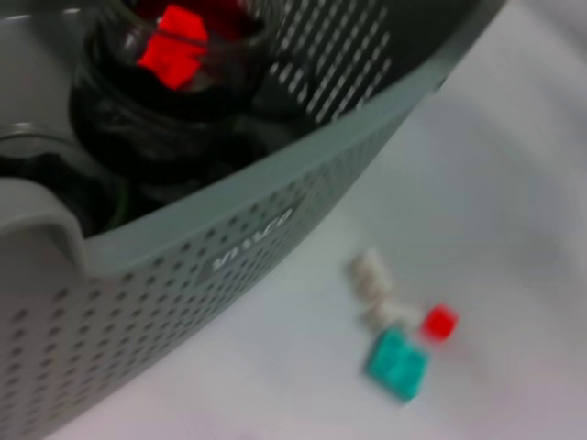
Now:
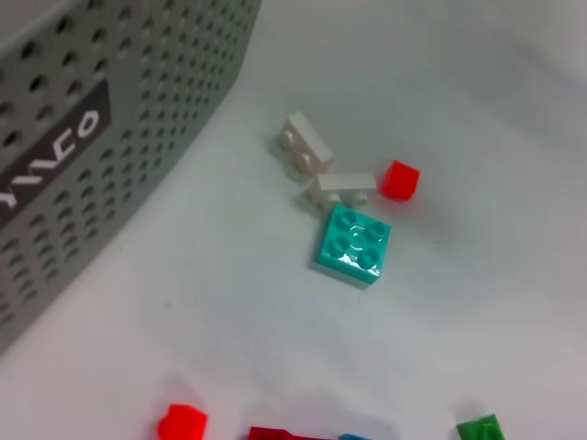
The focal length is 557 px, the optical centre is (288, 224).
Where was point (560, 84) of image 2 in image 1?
[569, 283]
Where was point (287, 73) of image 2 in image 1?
[362, 219]
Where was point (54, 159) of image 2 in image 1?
[262, 235]
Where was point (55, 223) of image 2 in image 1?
[229, 279]
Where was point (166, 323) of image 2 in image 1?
[248, 387]
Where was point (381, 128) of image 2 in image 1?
[427, 279]
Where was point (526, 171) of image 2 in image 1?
[536, 344]
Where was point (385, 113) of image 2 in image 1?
[432, 268]
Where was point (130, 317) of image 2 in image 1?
[223, 374]
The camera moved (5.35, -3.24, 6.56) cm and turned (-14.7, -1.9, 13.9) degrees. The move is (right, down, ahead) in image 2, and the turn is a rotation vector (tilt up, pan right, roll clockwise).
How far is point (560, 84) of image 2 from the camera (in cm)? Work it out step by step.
In image 1: (569, 283)
Lens distortion: small
Corrected for the turn = (569, 283) rotated by (14.7, 1.9, -13.9) degrees = (587, 65)
Shift in x = 587 - 560 = 27 px
Pixels from centre = 587 - 288 = 299 px
Depth = (focal length · move right - pixels from centre · move ahead) / shift = (557 · 5.35 - 299 · 6.56) / 27 = (2979.95 - 1961.44) / 27 = 1018.51 / 27 = 37.7 cm
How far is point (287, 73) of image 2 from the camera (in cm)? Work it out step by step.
In image 1: (362, 219)
Lens distortion: small
Corrected for the turn = (362, 219) rotated by (14.7, 1.9, -13.9) degrees = (363, 52)
Shift in x = 363 - 287 = 76 px
Pixels from centre = 363 - 288 = 75 px
Depth = (focal length · move right - pixels from centre · move ahead) / shift = (557 · 5.35 - 75 · 6.56) / 76 = (2979.95 - 492) / 76 = 2487.95 / 76 = 32.7 cm
